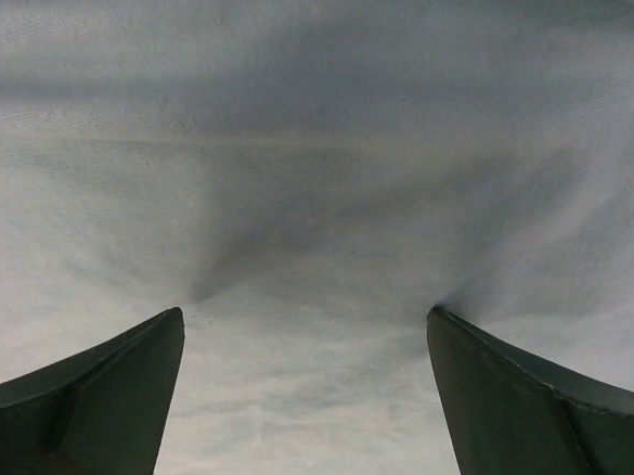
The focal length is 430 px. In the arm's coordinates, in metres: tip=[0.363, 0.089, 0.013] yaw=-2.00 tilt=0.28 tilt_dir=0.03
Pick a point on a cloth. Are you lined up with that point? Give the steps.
Cloth: at (303, 172)
Going straight down, the gripper lands at: (307, 307)
Error right in the image: about 0.000 m
Error up in the image: about 0.053 m
Image right, in the arm's axes = (cos(yaw), sin(yaw)) = (cos(-2.00), sin(-2.00)) = (-0.416, -0.909)
Image up, in the arm's axes = (-sin(yaw), cos(yaw)) = (0.909, -0.416)
Move = error right * image right + error up * image up = 0.000 * (-0.416, -0.909) + 0.053 * (0.909, -0.416) = (0.048, -0.022) m
New position = tip + move = (0.363, 0.089) + (0.048, -0.022) = (0.411, 0.067) m
Length of the move = sqrt(0.048^2 + (-0.022)^2) = 0.053 m
Lined up (within 0.02 m)? 0.053 >= 0.02, so no
